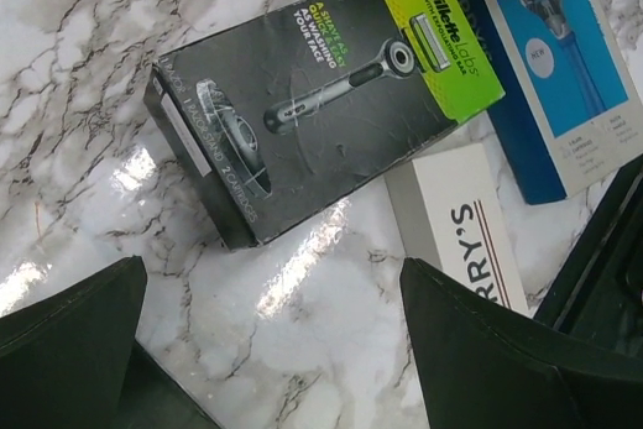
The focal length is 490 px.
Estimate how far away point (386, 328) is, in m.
0.299
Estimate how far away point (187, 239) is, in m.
0.260
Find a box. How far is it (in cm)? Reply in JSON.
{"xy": [296, 104], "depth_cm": 23.4}
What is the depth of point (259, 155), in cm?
22.3
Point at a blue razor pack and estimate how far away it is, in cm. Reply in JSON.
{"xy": [570, 123], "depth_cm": 33.4}
